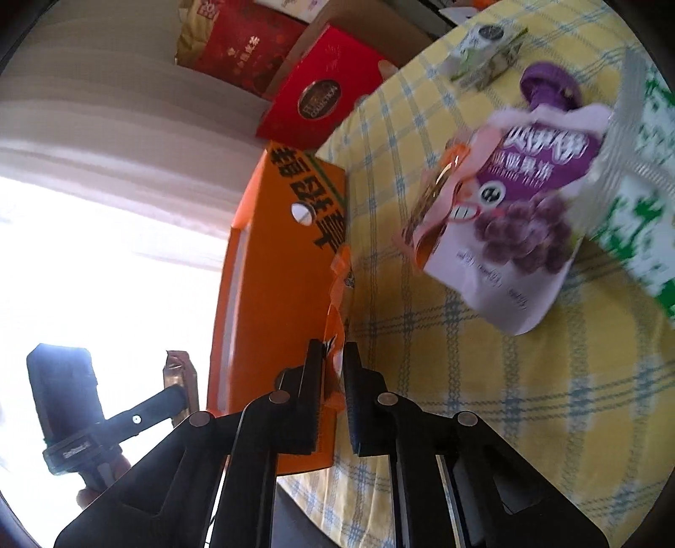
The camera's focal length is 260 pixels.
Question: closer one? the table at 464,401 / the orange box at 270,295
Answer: The table is nearer.

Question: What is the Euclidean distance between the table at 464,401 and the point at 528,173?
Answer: Close to 9.7 cm.

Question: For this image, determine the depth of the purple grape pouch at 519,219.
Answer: Maybe 7.1 cm.

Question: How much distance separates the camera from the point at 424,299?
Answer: 12.9 cm from the camera.

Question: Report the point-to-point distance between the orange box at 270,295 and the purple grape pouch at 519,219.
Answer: I'd say 13.9 cm.

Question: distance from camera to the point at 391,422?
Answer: The point at 391,422 sits about 7.1 cm away.

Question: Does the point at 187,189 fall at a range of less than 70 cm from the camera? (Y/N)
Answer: Y

